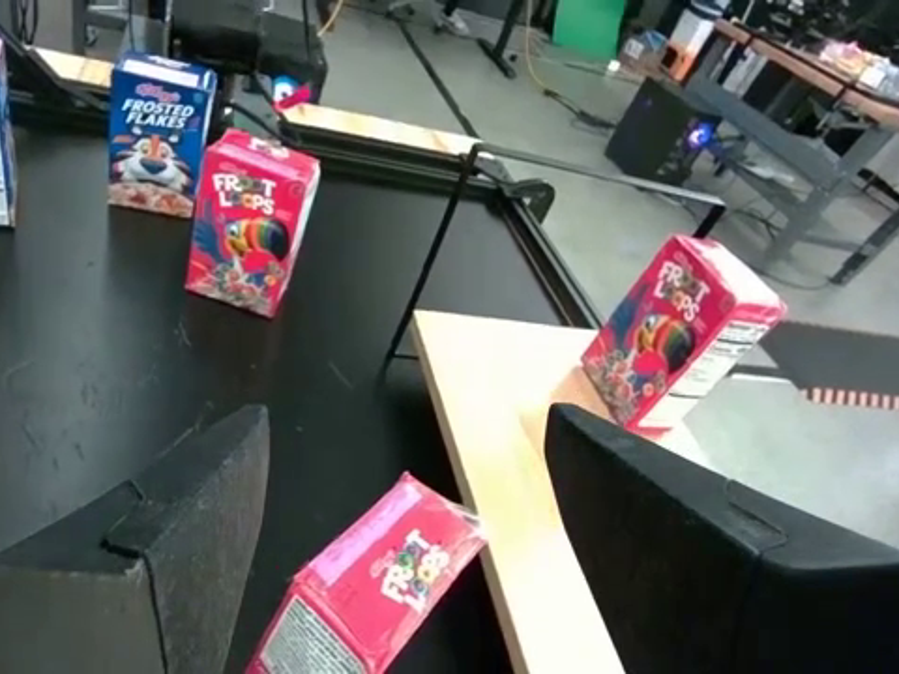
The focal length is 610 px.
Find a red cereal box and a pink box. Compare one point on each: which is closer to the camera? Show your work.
Red cereal box: pixel (366, 590), depth ≈ 20.6 cm
Pink box: pixel (259, 184), depth ≈ 41.4 cm
Comparison: 20.6 < 41.4
Answer: red cereal box
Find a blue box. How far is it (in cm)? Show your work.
Pixel: (163, 87)
Opposite edges: (140, 208), (168, 58)
Apparent size = √((168 - 140)² + (208 - 58)²) = 153 px
Physical size ≈ 12.7 cm
Depth = focal length · physical size / apparent size = 610 · 12.7 / 153 = 50.6 cm
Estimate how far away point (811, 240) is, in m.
3.102
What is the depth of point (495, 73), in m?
4.202
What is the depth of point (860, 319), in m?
2.855
